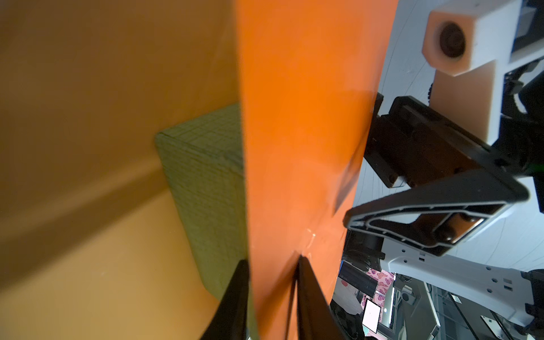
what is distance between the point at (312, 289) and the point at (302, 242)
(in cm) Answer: Somewhere around 2 cm.
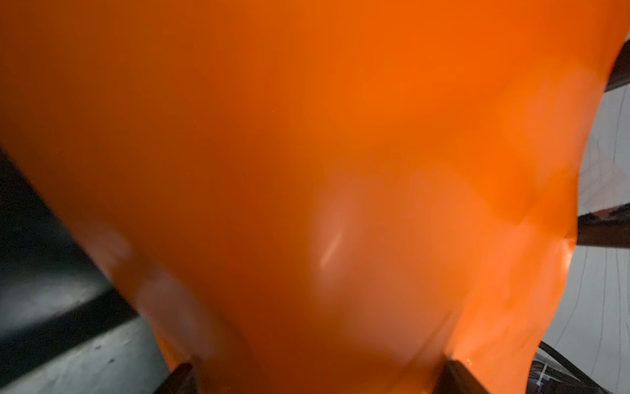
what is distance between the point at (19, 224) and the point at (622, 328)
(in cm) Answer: Somewhere around 89 cm.
